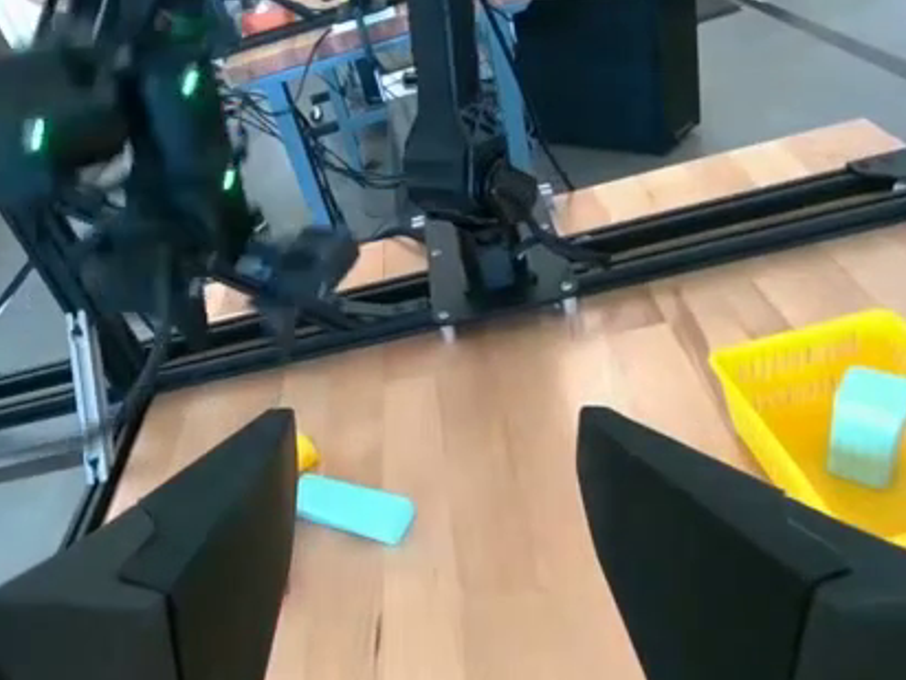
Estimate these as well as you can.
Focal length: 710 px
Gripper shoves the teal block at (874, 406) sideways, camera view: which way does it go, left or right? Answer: Right.
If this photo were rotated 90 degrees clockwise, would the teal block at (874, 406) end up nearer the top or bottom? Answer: Bottom.
